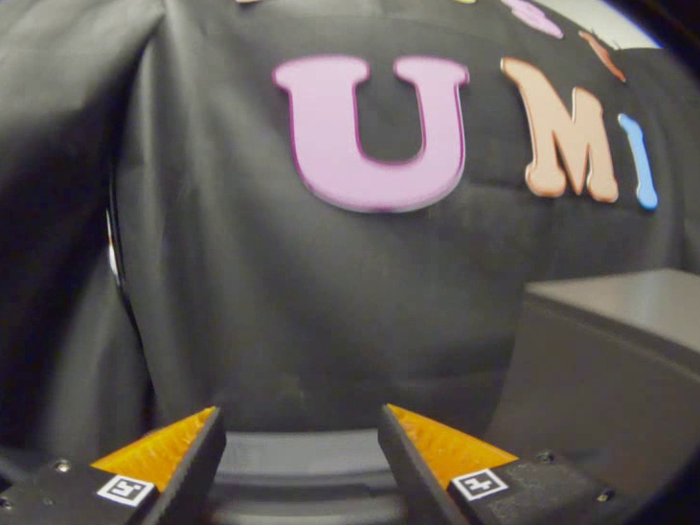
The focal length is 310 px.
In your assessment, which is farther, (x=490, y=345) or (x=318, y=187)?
(x=490, y=345)

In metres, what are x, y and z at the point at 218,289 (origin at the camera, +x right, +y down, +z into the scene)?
(-0.183, 0.042, 0.411)

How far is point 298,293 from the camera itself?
1.428ft

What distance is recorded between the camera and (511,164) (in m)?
0.42

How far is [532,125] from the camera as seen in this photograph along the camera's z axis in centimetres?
39.7

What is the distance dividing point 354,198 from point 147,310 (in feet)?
1.08

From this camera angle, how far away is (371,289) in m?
0.45

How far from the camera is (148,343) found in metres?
0.35

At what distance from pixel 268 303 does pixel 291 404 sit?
19.8cm

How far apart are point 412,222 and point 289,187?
0.18 m

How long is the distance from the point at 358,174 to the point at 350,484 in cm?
42.3

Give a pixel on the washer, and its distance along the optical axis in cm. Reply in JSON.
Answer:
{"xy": [301, 503], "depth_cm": 19.6}

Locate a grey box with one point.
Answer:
[631, 358]

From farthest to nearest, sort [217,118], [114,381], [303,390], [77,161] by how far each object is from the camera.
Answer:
[303,390] → [217,118] → [114,381] → [77,161]

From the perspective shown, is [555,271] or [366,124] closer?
[366,124]

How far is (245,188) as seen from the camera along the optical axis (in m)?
0.41

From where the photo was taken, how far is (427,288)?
0.45m

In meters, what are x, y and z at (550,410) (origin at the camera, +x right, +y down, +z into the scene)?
(0.170, 0.131, 0.190)

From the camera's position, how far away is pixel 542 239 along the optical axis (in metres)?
0.46
